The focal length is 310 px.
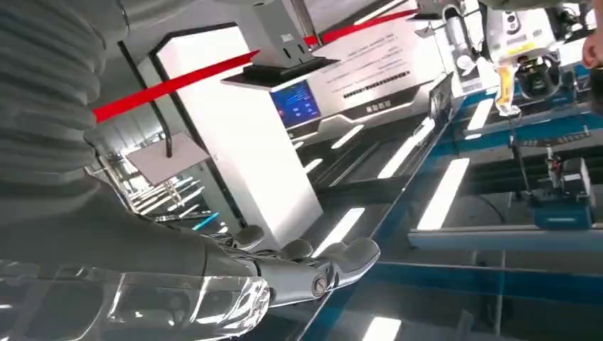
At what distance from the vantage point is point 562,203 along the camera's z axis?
1.684 metres

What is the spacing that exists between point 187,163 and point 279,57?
0.604 m

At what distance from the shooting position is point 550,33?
4.660 feet

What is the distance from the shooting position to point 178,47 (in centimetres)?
304.1

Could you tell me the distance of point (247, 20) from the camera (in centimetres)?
123.3

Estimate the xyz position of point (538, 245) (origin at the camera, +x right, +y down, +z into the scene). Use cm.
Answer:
(147.0, 45.2, 189.0)

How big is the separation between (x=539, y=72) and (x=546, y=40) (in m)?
0.200

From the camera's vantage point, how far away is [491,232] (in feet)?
6.863

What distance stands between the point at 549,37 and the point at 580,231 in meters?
1.090

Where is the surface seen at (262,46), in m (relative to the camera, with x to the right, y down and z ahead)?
(-0.161, -0.518, 1.253)

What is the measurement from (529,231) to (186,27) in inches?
134.93

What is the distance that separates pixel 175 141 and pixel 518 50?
1.721 meters

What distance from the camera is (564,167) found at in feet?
5.524

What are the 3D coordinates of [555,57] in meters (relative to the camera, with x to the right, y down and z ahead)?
(1.282, -0.583, 1.538)

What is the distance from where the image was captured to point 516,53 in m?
1.524

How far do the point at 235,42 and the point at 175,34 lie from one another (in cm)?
66.6

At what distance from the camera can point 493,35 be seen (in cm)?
152.9

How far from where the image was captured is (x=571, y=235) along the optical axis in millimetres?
1751
